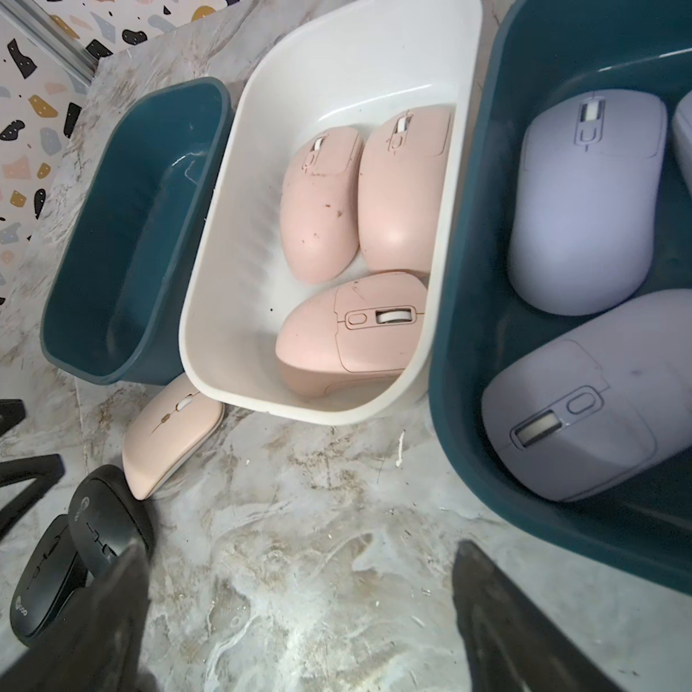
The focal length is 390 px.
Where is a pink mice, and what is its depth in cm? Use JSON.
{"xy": [319, 181], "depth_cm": 25.6}
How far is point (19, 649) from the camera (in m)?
0.354
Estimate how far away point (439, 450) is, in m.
0.212
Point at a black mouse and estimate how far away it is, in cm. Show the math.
Position in the image: (108, 517)
Edges: (71, 536), (141, 504)
Span in the image = √((141 - 71)² + (536 - 504)²) = 77 px
Physical span ≈ 6.3 cm
Depth = focal length × physical span / span in the image = 390 × 6.3 / 77 = 31.9 cm
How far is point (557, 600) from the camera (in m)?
0.171
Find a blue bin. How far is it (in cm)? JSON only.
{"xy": [123, 277], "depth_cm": 39.4}
